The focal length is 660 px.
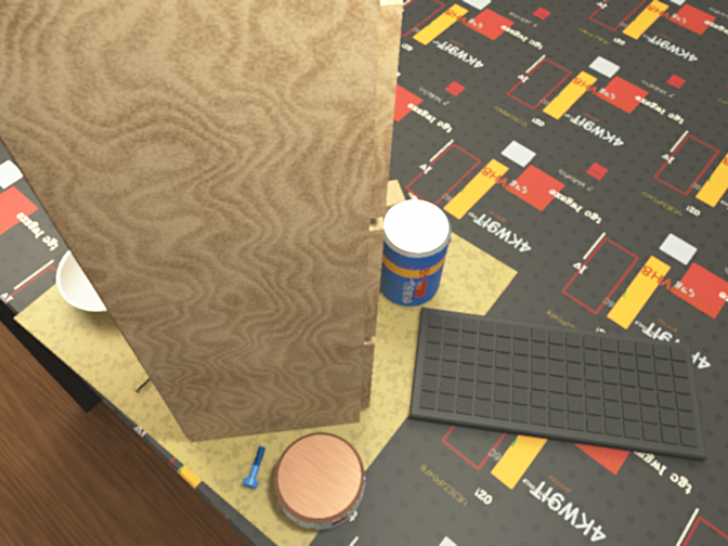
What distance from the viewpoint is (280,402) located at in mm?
605

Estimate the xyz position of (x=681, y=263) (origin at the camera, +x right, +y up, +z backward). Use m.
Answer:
(0.388, 0.011, -0.795)

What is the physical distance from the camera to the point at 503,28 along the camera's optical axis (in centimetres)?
102.8

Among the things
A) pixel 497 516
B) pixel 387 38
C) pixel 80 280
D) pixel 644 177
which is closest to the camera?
pixel 387 38

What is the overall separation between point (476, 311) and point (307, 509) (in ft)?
0.962

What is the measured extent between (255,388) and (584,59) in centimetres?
73.8

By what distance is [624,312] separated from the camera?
756 mm

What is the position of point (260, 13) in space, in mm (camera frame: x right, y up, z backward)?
(-41, 103, -263)

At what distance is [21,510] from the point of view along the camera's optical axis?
1.413 meters

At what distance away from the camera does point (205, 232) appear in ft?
1.238

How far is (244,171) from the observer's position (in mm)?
339

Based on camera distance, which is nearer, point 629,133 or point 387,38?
point 387,38

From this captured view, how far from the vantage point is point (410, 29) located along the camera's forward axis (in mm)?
1021

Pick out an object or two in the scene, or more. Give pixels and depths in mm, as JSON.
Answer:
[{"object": "can", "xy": [413, 251], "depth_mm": 662}, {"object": "keyboard", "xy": [557, 384], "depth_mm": 688}, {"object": "bolt", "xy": [255, 469], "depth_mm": 639}]

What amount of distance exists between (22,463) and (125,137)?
4.633 ft

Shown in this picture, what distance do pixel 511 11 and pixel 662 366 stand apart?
634mm

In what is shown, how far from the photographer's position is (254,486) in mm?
631
